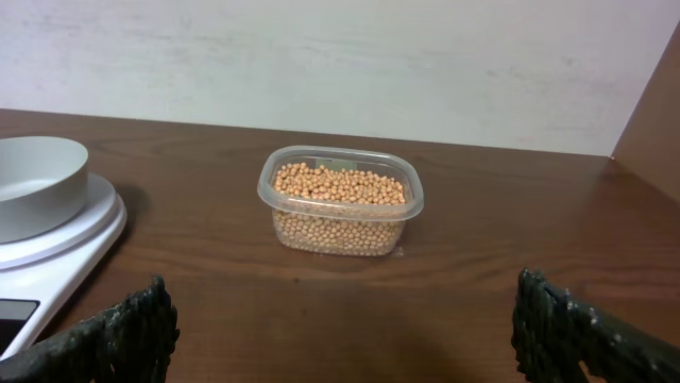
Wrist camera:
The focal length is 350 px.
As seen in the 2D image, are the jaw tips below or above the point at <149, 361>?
Above
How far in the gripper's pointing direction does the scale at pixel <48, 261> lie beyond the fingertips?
Approximately 16.1 cm
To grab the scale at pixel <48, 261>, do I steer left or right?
Left
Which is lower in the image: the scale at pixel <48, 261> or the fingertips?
The fingertips
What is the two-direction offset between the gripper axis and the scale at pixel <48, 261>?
Left: 24.2 cm; down: 10.2 cm
